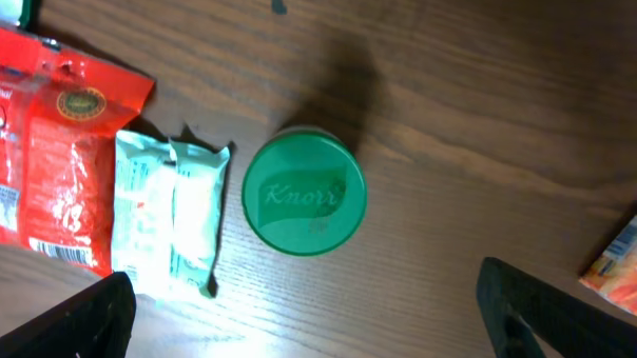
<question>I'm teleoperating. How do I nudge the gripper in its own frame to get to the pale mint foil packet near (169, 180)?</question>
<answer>8.9 cm to the left, 3.5 cm down, 14.1 cm forward.</answer>
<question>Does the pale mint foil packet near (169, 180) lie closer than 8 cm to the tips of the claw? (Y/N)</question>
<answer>N.</answer>
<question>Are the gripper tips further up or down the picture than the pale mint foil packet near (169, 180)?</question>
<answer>Down.</answer>
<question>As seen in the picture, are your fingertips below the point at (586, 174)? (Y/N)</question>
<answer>Y.</answer>
